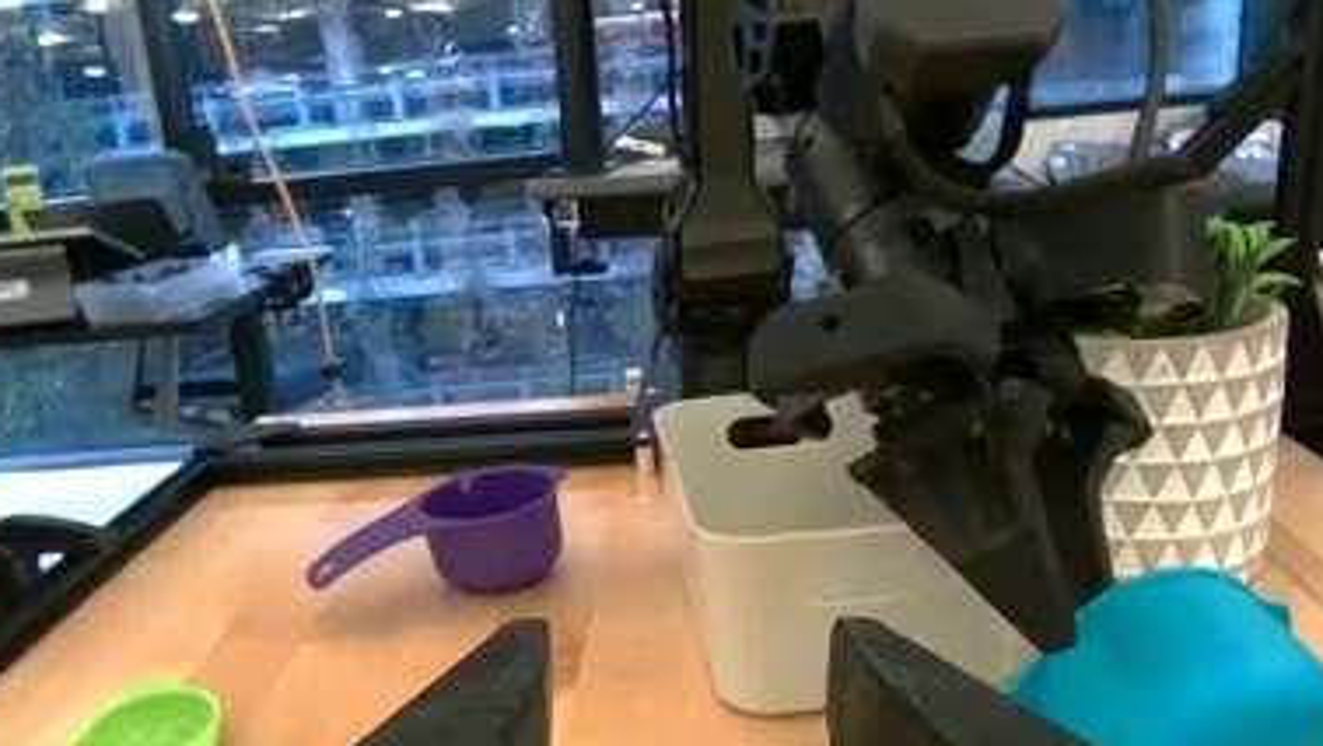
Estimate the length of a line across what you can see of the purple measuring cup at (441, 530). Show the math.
Physical span ≈ 10.5 cm
Opposite edges: (355, 530), (558, 530)
Span in pixels = 558 − 355 = 203 px
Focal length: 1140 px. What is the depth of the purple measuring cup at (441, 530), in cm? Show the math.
Depth = focal length × physical span / span in pixels = 1140 × 10.5 / 203 = 59.0 cm
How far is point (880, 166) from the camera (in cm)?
38.3
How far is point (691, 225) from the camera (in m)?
0.692
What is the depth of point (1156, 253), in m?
0.347
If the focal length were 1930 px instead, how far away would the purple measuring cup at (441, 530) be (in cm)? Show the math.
Depth = focal length × physical span / span in pixels = 1930 × 10.5 / 203 = 99.8 cm
